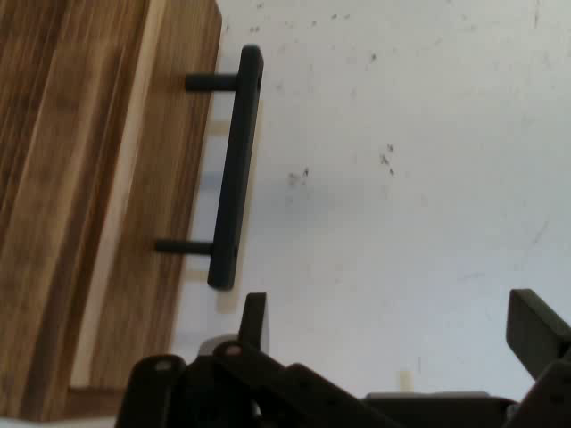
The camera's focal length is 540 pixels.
### Which is at less depth: the surface at (389, 346) or the box at (80, 196)? Reply in plain English.
The closer one is the box at (80, 196).

### I'm trying to tell which is farther from the camera, the surface at (537, 325) or the surface at (220, 313). Reply in plain English.
The surface at (220, 313) is the farther one.

### What is the true 3D distance from the surface at (389, 346) to the surface at (169, 276) in m? Reply in plain English.
About 0.170 m.

### What is the distance between the camera and the surface at (169, 276) in m? Reply in plain English.
About 0.408 m from the camera.

### How far away from the viewer does the surface at (509, 99) sit in m? Reply in plain English.
Somewhere near 0.427 m.

